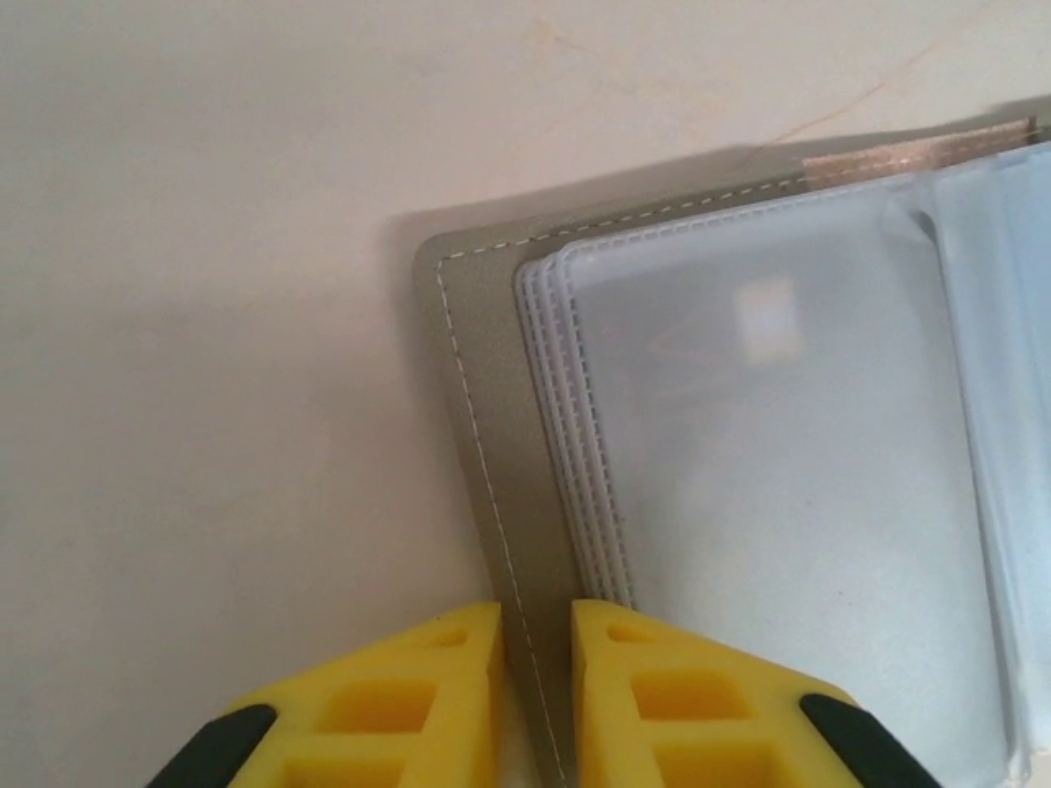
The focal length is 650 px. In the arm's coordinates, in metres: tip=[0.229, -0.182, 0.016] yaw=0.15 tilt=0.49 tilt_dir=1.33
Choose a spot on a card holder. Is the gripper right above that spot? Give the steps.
Card holder: pixel (485, 361)
Spot straight below the gripper: (535, 630)
Error right in the picture ≈ -0.007 m
Error up in the picture ≈ 0.039 m
Picture right, in the arm's axes = (cos(yaw), sin(yaw)) = (cos(0.15), sin(0.15)) = (0.989, 0.149)
Picture up, in the arm's axes = (-sin(yaw), cos(yaw)) = (-0.149, 0.989)
Move = error right · picture right + error up · picture up = -0.007 · (0.989, 0.149) + 0.039 · (-0.149, 0.989) = (-0.013, 0.038) m
New position = tip + move = (0.229, -0.182) + (-0.013, 0.038) = (0.216, -0.144) m
Length of the move = √((-0.013)² + 0.038²) = 0.040 m
Lined up (within 0.02 m)? 0.040 ≥ 0.02, so no
